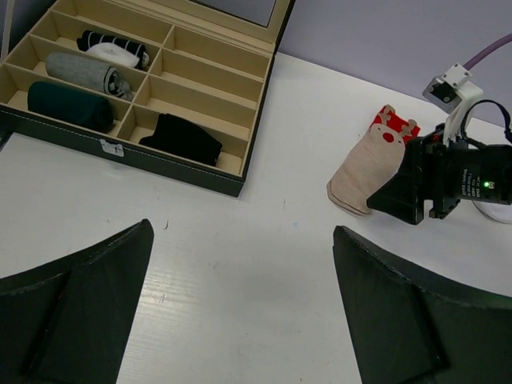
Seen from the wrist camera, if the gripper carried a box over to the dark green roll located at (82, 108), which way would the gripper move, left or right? Left
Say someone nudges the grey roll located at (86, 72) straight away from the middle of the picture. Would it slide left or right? Left
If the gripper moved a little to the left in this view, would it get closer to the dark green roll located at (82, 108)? Yes
